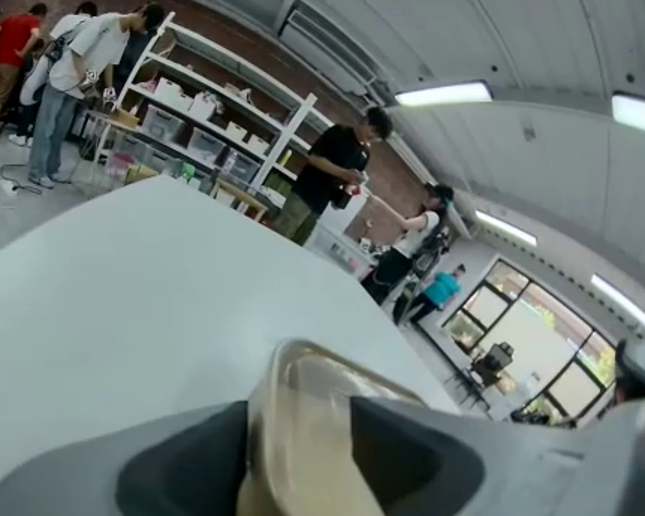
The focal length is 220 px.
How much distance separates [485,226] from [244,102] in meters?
5.379

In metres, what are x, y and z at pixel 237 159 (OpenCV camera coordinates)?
(-0.961, -1.182, 2.463)

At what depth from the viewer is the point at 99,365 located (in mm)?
75

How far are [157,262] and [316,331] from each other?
0.195 meters

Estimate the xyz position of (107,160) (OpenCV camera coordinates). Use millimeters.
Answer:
(-2207, -1138, 1714)

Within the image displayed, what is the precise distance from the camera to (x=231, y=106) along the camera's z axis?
258.9cm

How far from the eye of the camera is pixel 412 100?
2.296 meters

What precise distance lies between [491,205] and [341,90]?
3158 mm

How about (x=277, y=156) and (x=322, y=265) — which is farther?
(x=277, y=156)

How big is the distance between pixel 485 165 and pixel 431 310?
9.675 feet

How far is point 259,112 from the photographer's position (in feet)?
7.780

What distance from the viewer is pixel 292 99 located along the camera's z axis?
252.8cm

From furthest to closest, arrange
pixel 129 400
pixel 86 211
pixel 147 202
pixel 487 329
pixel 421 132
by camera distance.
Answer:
pixel 487 329 > pixel 421 132 > pixel 147 202 > pixel 86 211 > pixel 129 400

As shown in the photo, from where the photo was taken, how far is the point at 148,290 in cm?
14.5

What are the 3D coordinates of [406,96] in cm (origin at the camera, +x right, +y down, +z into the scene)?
(96.5, -182.0, 228.7)

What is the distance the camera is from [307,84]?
2932 mm

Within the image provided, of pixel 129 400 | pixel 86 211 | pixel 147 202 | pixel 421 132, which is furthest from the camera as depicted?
pixel 421 132

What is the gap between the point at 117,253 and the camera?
150mm

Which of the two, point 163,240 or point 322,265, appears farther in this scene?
point 322,265

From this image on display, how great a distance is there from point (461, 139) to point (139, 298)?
3.891 m

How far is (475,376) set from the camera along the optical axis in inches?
108.42

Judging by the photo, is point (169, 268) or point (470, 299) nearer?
point (169, 268)

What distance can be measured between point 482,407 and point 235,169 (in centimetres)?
578.4
